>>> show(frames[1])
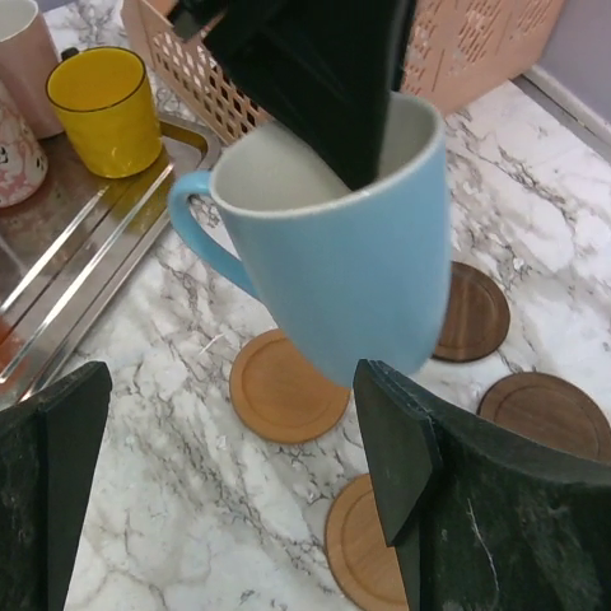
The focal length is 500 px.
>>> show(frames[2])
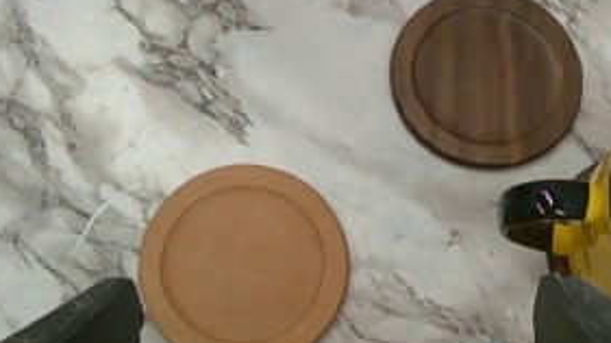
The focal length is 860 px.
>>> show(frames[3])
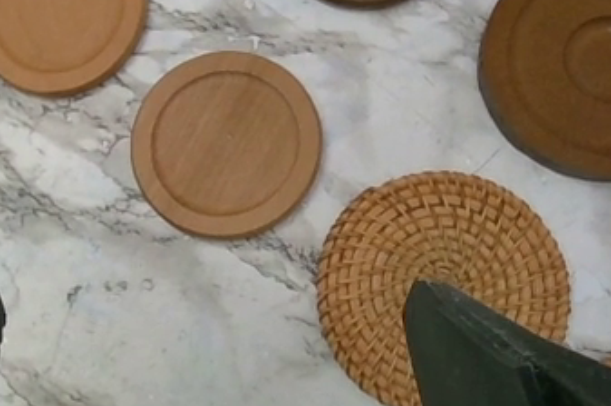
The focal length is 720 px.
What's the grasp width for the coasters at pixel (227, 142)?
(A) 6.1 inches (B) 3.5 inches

(B)

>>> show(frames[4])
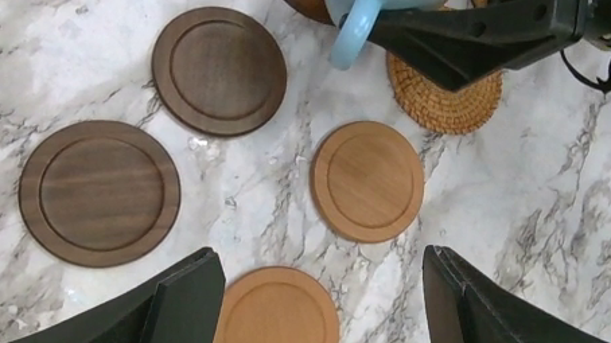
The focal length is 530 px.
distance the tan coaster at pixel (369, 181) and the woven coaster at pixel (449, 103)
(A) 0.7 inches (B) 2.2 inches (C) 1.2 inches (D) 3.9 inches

(D)

